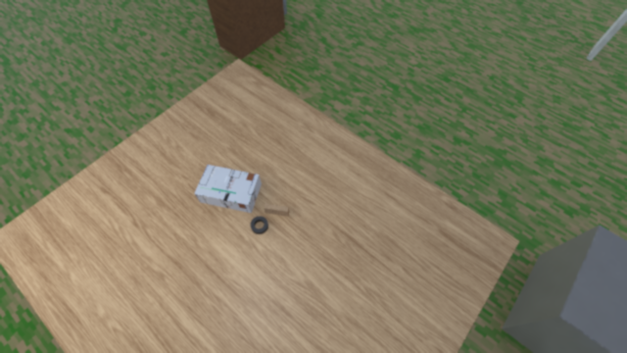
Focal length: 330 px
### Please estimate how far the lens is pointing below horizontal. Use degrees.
Around 60°

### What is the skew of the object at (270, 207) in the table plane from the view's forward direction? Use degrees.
Around 81°

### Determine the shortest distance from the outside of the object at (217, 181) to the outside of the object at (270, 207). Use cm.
Around 4.4 cm

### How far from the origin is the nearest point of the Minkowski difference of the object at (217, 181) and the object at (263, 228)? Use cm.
Around 2.8 cm

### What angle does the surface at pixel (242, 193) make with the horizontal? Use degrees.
Around 0°

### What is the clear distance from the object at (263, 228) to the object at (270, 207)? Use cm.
Around 2.1 cm

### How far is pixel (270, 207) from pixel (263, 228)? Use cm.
Around 7.4 cm

